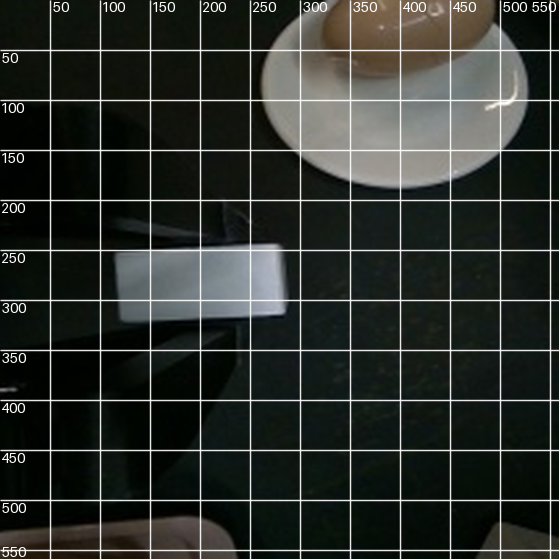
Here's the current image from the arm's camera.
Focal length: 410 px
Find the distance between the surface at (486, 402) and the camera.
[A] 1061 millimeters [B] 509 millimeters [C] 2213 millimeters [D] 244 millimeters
D
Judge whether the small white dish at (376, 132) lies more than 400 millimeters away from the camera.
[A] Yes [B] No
B
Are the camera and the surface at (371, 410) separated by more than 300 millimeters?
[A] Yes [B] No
B
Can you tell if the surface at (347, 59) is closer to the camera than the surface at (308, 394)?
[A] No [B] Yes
B
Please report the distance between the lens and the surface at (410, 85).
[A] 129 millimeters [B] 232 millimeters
B
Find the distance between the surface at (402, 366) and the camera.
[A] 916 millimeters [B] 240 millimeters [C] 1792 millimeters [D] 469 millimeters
B
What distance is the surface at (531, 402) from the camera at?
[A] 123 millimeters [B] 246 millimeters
B
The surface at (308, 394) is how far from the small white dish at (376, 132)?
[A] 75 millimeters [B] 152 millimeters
B
